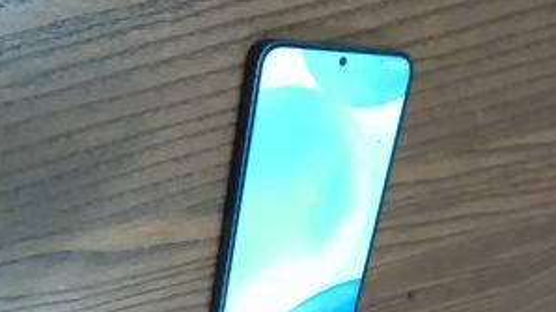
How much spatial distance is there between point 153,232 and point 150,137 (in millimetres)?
37

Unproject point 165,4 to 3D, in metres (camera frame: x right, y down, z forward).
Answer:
(-0.038, -0.050, 0.203)

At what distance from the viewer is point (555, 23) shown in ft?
1.051

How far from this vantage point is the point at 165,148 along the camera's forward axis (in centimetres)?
21.8

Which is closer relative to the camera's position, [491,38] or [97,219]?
[97,219]

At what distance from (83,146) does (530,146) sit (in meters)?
0.239

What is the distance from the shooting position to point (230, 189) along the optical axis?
239 mm

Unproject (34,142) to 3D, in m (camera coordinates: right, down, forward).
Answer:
(-0.079, -0.005, 0.189)

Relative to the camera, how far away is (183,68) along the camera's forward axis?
0.700ft

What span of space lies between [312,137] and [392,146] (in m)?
0.043

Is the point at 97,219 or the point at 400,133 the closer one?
the point at 97,219

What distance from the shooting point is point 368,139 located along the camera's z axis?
0.852 ft

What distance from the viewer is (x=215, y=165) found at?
232mm

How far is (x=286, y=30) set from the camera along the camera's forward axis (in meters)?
0.234

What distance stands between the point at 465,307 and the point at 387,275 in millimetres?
72

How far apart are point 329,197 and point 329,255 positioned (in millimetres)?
28

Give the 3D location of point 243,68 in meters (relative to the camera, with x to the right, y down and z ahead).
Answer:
(-0.014, -0.032, 0.227)

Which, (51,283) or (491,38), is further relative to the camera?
(491,38)

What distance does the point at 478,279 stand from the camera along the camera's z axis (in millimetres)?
351

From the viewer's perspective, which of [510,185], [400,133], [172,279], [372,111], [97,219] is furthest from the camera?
[510,185]

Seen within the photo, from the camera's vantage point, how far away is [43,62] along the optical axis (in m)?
0.185

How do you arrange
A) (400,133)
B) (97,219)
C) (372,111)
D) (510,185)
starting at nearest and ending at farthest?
1. (97,219)
2. (372,111)
3. (400,133)
4. (510,185)

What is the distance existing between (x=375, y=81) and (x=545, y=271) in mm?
206
